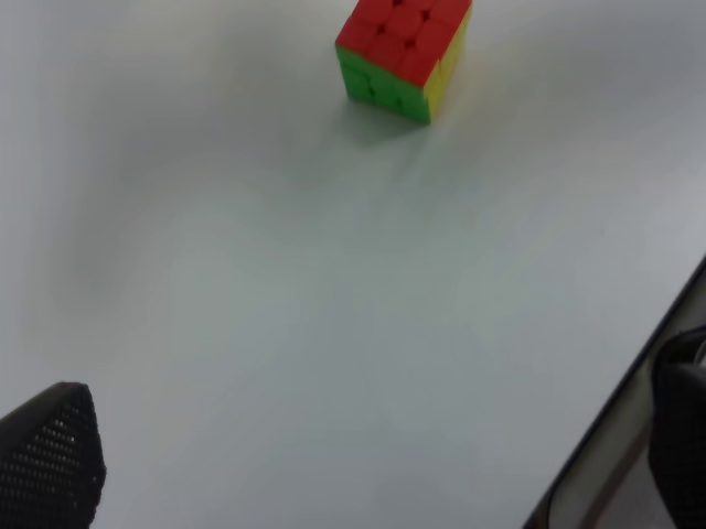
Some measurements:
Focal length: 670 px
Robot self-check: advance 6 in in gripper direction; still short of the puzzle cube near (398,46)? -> Yes
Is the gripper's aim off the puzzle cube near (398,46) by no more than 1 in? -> No
